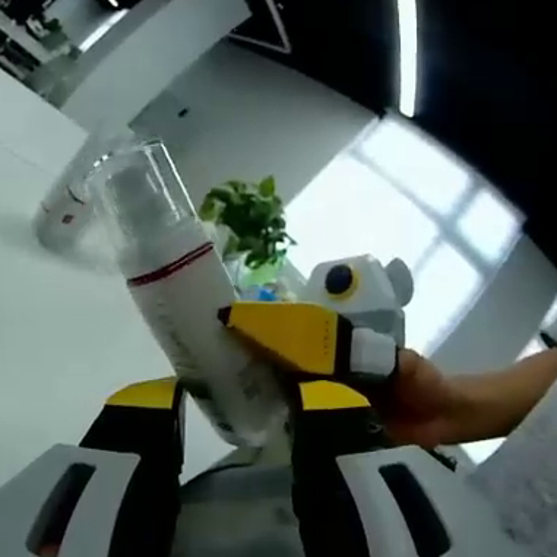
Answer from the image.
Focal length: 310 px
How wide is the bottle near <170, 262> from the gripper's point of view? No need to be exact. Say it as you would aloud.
three centimetres
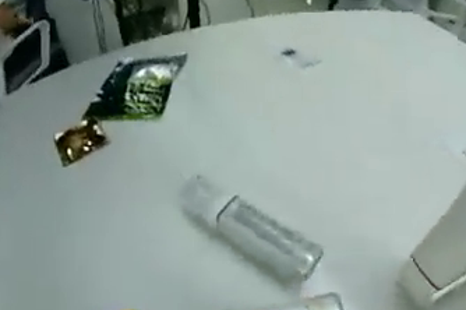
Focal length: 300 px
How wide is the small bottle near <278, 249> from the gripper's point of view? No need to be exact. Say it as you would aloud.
three centimetres
